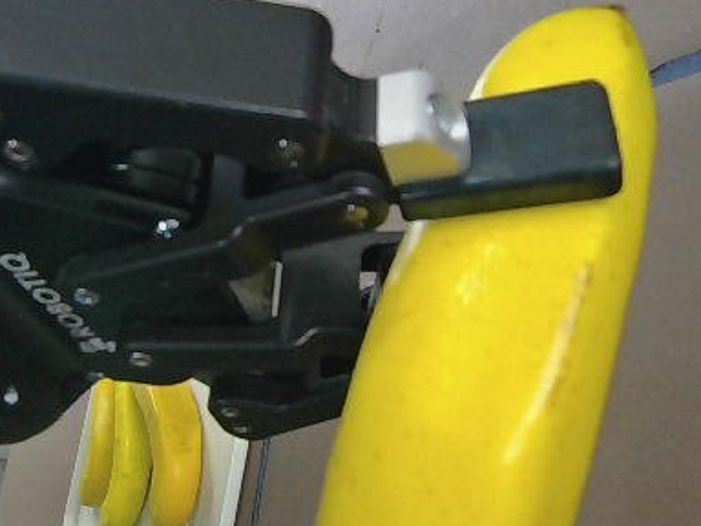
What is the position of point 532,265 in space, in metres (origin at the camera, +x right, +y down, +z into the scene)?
(0.033, 0.000, 0.156)

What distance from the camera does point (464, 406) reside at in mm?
150

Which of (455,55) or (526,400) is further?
(455,55)

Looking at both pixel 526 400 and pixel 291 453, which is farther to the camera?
pixel 291 453

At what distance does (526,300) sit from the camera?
15.4 cm

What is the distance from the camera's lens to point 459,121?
0.16m

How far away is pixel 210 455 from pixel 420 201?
21.42 inches

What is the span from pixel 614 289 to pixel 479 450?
1.50 inches

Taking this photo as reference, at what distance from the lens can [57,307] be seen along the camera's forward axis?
18.9cm

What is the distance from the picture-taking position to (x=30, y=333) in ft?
0.63

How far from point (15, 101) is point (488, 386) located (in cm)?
9.6

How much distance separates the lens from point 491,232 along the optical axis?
161mm

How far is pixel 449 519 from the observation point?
14.7 cm

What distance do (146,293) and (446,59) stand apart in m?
0.38

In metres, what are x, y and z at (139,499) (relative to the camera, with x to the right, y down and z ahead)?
(-0.183, 0.205, 0.733)

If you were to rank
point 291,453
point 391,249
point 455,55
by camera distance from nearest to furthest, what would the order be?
1. point 391,249
2. point 455,55
3. point 291,453

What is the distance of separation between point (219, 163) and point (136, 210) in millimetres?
20

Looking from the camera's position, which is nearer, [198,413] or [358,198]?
[358,198]

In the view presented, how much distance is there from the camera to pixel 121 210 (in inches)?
6.59

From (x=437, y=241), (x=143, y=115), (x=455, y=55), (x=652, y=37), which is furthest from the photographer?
(x=455, y=55)

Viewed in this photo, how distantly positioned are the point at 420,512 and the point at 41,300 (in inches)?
3.80

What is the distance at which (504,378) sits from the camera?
150mm

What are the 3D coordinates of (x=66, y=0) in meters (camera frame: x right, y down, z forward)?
(-0.051, -0.047, 0.147)
